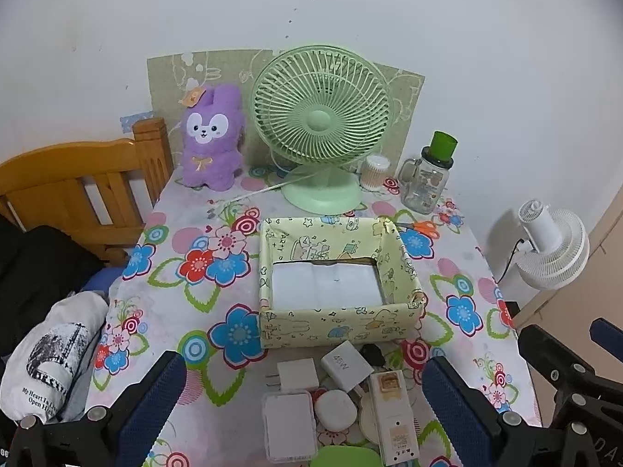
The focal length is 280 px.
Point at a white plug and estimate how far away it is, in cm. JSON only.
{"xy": [297, 374], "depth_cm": 33.1}
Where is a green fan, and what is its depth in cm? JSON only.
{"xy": [323, 125], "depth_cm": 36.9}
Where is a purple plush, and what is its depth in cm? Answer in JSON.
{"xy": [212, 139], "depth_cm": 49.6}
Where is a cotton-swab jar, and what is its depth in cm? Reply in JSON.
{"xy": [376, 172], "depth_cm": 58.6}
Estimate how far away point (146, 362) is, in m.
0.336
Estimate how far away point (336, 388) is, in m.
0.346
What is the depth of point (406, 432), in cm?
28.5
